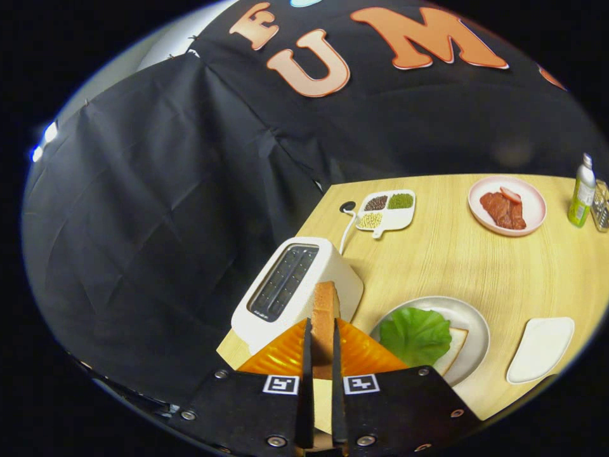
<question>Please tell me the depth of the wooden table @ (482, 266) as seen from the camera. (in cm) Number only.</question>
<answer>26.9</answer>
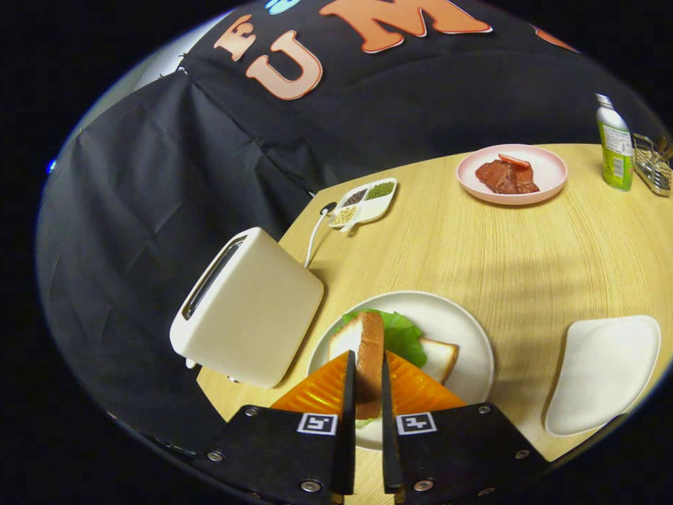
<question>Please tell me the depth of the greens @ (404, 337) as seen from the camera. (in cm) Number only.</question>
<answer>20.1</answer>
